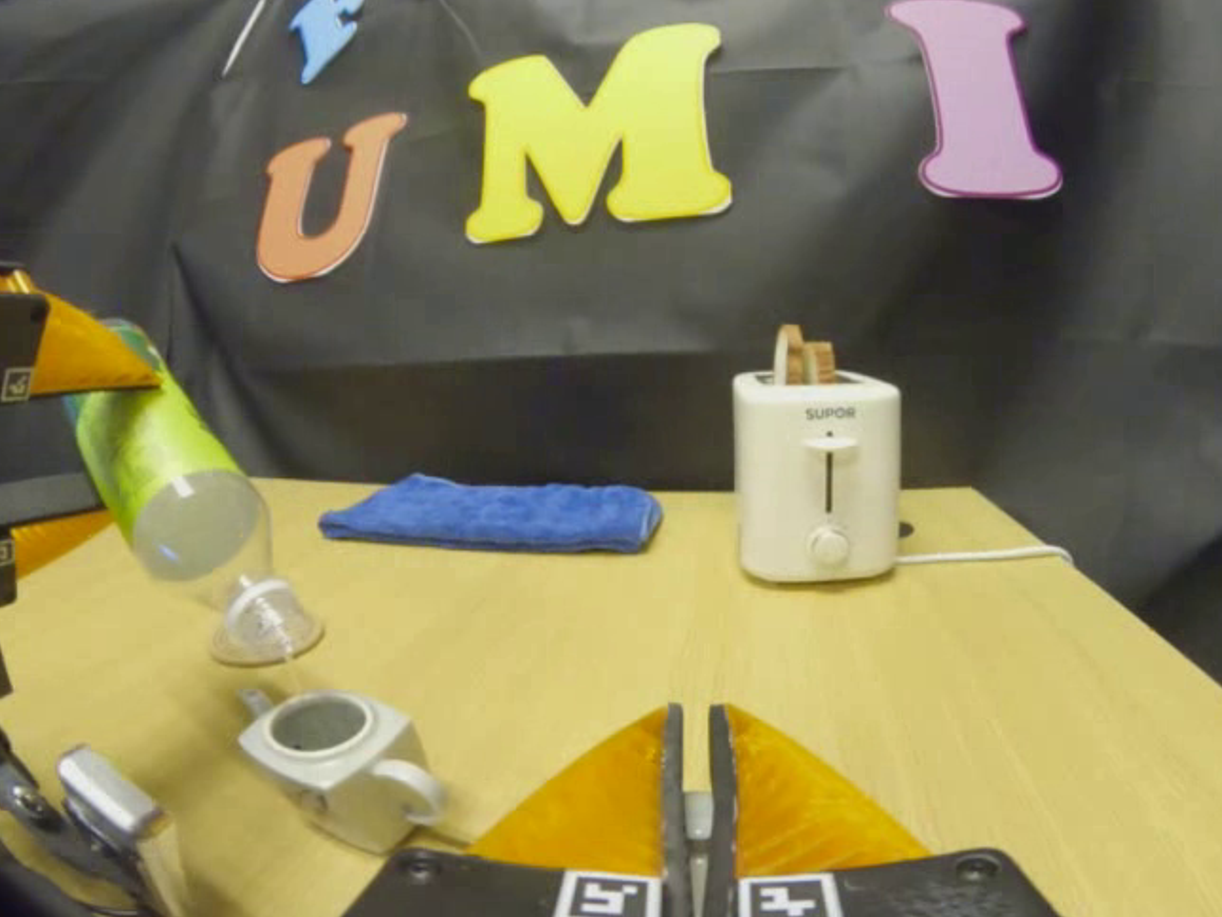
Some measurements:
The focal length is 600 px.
To pick up the white toaster, how wide is it across, in m?
About 0.122 metres across.

How far do you reckon the blue towel at pixel x=558, y=519 is from the white toaster at pixel x=813, y=428, in m?
They're about 0.281 metres apart.

closest to cam between the white toaster and the blue towel?
The white toaster is closest.

